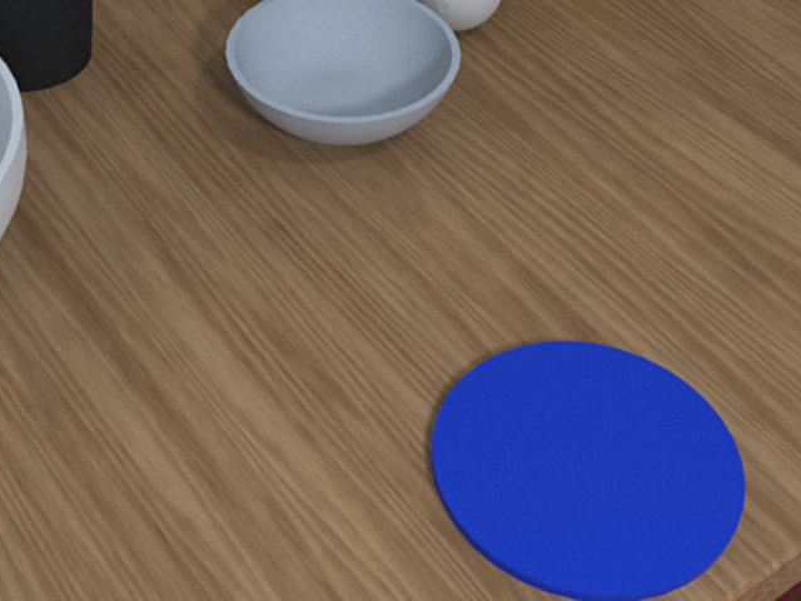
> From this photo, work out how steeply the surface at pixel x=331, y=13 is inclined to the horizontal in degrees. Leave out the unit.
63
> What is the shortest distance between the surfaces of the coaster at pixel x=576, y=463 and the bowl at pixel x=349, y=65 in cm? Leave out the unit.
9.6
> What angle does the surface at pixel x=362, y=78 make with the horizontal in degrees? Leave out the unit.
0
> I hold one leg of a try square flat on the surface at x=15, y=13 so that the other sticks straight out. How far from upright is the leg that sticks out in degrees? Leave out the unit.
83
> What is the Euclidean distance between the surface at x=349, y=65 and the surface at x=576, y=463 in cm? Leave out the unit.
20.3
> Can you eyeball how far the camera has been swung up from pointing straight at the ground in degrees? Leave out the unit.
44
